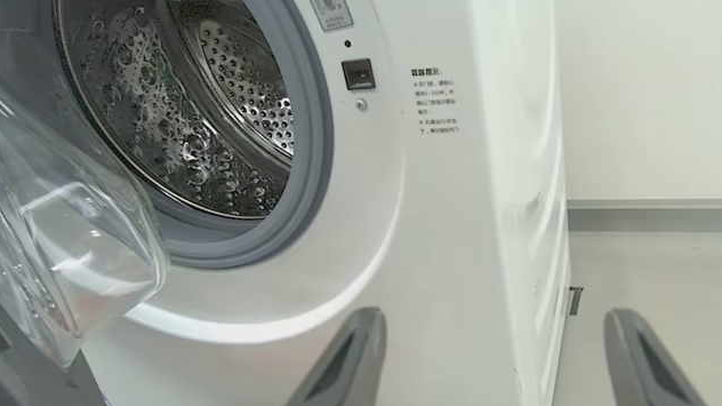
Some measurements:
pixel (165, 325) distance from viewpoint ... 61.4 cm
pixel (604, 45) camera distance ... 92.7 cm
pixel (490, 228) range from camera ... 43.1 cm
